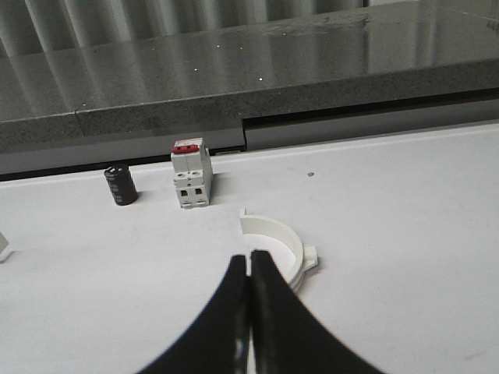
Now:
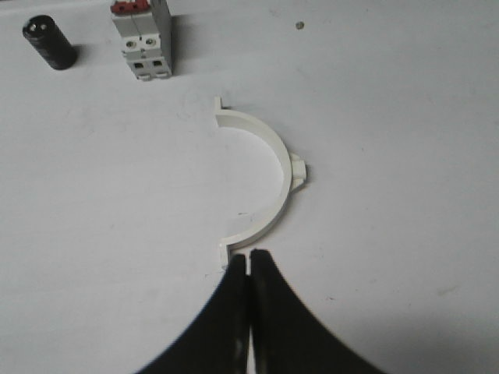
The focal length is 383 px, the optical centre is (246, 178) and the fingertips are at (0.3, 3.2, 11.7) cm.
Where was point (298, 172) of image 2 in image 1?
[309, 254]
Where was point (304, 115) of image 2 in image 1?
[316, 224]
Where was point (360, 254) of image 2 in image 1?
[374, 323]
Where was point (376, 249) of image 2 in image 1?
[389, 319]
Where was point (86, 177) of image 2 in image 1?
[126, 269]
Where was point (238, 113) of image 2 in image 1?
[259, 216]
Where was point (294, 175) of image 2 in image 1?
[305, 256]
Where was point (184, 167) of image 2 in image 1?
[210, 261]
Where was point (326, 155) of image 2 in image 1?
[336, 250]
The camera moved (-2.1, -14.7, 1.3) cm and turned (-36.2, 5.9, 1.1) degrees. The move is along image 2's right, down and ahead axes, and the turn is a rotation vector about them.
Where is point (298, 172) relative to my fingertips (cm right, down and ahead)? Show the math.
In image 1: (309, 254)
Lens distortion: small
Without the rotation = (309, 254) rotated by (36.2, -5.9, -1.1) degrees = (270, -1)
Shift in y = -1 − 172 = -173 px
Pixels from centre = -1 − 178 = -179 px
Depth = (focal length × move down − pixels from centre × move ahead) / shift = (383 × (-14.7) − (-179) × 1.3) / (-173) = (-5630.1 − (-232.7)) / (-173) = -5397.4 / (-173) = 31.2 cm
Right of the camera = (x − centre x) × depth / focal length = (298 − 246) × 31.2 / 383 = 4.2 cm
Down from the camera = (y − centre y) × depth / focal length = (172 − 178) × 31.2 / 383 = -0.5 cm
Offset = (right, down, depth) − fingertips = (4.2, -0.5, 31.2) − (0.3, 3.2, 11.7) = (3.9, -3.7, 19.5) cm
Between the fingers? no
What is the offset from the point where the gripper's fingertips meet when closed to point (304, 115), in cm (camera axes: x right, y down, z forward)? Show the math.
In image 1: (316, 224)
Lens distortion: small
Without the rotation = (316, 224) rotated by (36.2, -5.9, -1.1) degrees = (280, -38)
Shift in y = -38 − 115 = -153 px
Pixels from centre = -38 − 178 = -216 px
Depth = (focal length × move down − pixels from centre × move ahead) / shift = (383 × (-14.7) − (-216) × 1.3) / (-153) = (-5630.1 − (-280.8)) / (-153) = -5349.3 / (-153) = 35.0 cm
Right of the camera = (x − centre x) × depth / focal length = (304 − 246) × 35.0 / 383 = 5.3 cm
Down from the camera = (y − centre y) × depth / focal length = (115 − 178) × 35.0 / 383 = -5.8 cm
Offset = (right, down, depth) − fingertips = (5.3, -5.8, 35.0) − (0.3, 3.2, 11.7) = (5.0, -9.0, 23.3) cm
Between the fingers? no
